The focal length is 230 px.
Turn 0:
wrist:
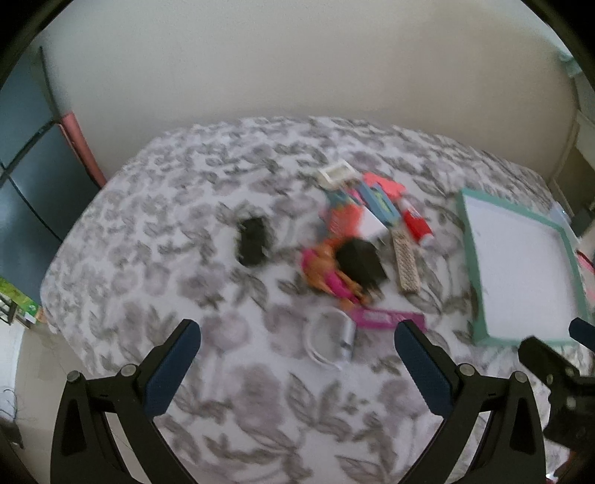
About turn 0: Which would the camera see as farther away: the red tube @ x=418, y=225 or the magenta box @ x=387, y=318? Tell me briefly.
Looks like the red tube.
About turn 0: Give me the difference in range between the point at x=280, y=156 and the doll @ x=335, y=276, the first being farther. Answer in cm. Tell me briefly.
Approximately 19.2cm.
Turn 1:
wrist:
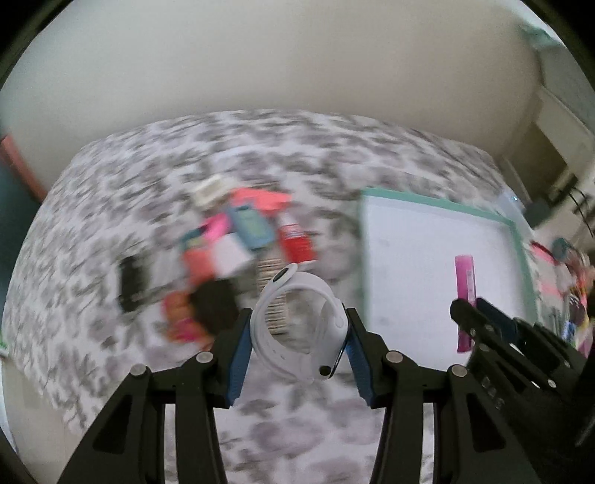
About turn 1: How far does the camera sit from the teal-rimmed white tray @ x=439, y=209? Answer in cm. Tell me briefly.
27.8cm.
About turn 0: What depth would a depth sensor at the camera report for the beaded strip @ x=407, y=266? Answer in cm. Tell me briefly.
Somewhere near 23.6cm.
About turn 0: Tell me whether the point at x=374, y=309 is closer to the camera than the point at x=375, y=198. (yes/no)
yes
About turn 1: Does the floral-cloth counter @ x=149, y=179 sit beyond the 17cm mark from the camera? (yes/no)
yes
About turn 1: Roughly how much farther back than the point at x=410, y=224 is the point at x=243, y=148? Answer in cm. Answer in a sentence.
My estimate is 7.5cm.
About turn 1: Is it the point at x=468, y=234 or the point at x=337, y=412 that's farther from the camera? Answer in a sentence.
I'd go with the point at x=468, y=234.
